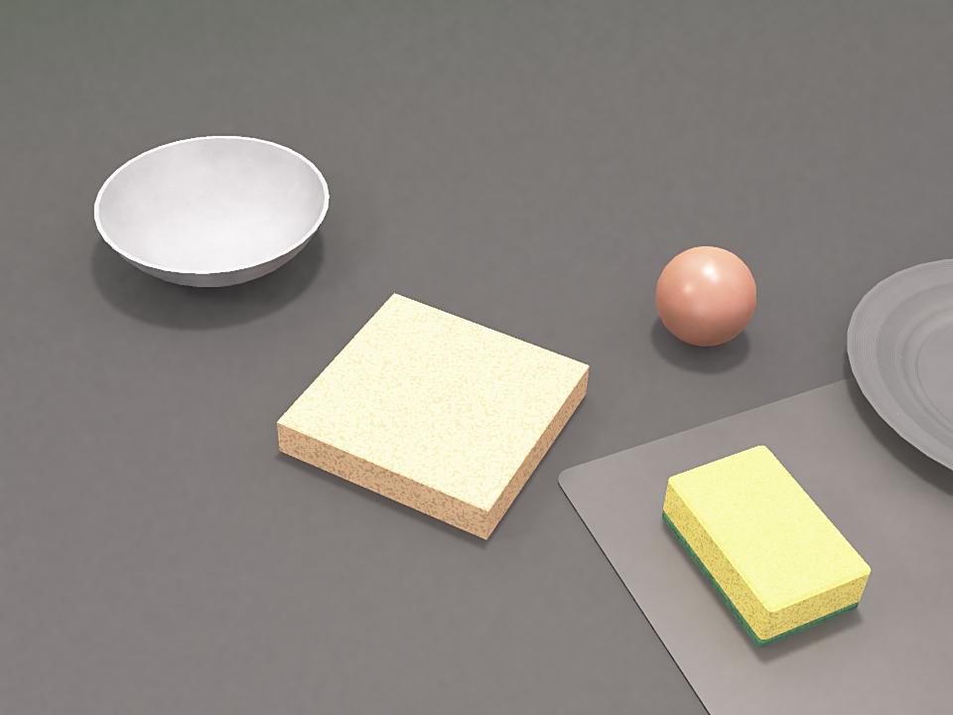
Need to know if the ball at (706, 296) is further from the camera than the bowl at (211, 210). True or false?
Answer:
False.
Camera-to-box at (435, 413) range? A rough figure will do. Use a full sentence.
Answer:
The box at (435, 413) lies at roughly 814 millimetres from the camera.
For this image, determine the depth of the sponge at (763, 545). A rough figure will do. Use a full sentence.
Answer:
The camera sees the sponge at (763, 545) at a depth of 732 millimetres.
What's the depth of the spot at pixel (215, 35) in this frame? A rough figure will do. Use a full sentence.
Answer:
The distance from the camera to the spot at pixel (215, 35) comes out to 1193 millimetres.
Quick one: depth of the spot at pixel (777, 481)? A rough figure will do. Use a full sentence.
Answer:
From the viewpoint of this photo, the spot at pixel (777, 481) is 767 millimetres away.
